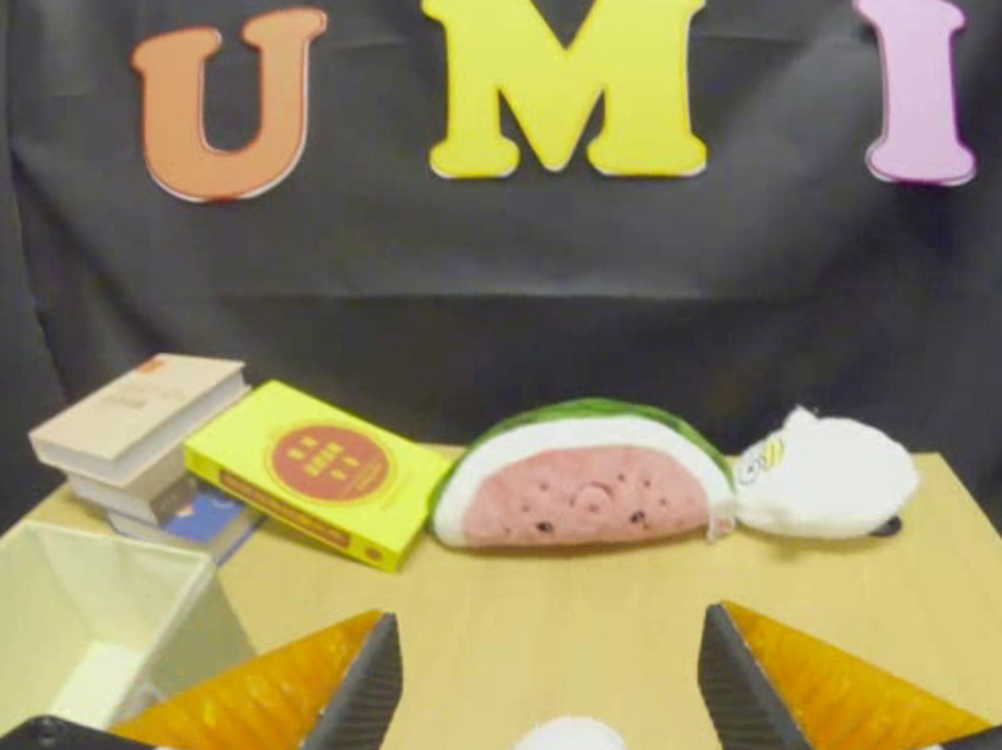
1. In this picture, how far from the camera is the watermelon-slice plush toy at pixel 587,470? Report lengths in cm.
60.3 centimetres
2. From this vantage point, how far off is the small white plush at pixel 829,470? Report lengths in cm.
58.3 centimetres
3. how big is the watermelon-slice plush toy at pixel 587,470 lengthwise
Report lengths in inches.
11.0 inches
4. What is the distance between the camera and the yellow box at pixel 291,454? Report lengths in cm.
63.0 centimetres
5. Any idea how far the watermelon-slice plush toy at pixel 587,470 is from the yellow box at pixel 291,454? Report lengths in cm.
30.6 centimetres
